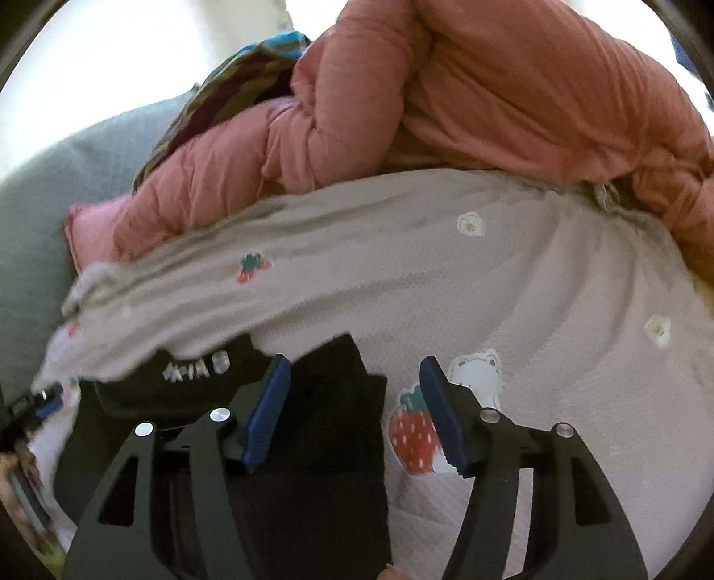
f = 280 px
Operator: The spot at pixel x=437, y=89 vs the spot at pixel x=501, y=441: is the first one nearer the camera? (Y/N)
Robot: N
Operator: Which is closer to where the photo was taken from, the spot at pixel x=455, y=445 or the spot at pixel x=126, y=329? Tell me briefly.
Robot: That would be the spot at pixel x=455, y=445.
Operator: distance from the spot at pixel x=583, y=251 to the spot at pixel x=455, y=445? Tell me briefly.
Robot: Close to 27.2 cm.
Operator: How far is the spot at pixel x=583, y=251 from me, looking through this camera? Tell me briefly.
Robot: It's about 21.2 cm away.
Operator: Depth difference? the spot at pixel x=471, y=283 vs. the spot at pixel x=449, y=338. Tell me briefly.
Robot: It's 3.1 cm farther away.
